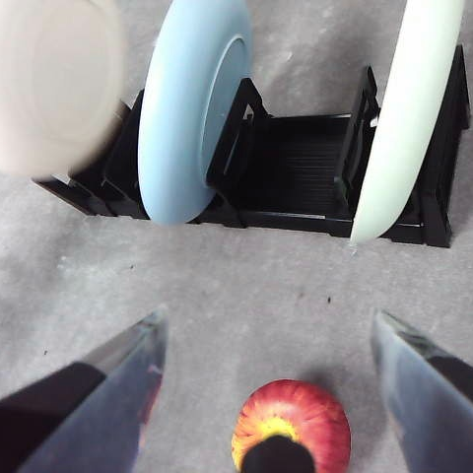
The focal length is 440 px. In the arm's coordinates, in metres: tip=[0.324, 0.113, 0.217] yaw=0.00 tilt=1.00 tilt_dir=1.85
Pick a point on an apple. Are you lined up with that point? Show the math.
Apple: at (290, 427)
Where the gripper would land if lowered vertically: (387, 430)
Gap right in the picture ≈ -0.046 m
Gap up in the picture ≈ -0.005 m
Picture right, in the arm's axes = (cos(yaw), sin(yaw)) = (cos(0.00), sin(0.00)) = (1.000, 0.000)
Picture up, in the arm's axes = (-sin(yaw), cos(yaw)) = (0.000, 1.000)
Move = gap right × picture right + gap up × picture up = -0.046 × (1.000, 0.000) + (-0.005) × (0.000, 1.000) = (-0.046, -0.005) m
New position = tip + move = (0.324, 0.113) + (-0.046, -0.005) = (0.278, 0.108) m
Length of the move = √((-0.046)² + (-0.005)²) = 0.046 m
Lined up (within 0.02 m)? 0.046 ≥ 0.02, so no
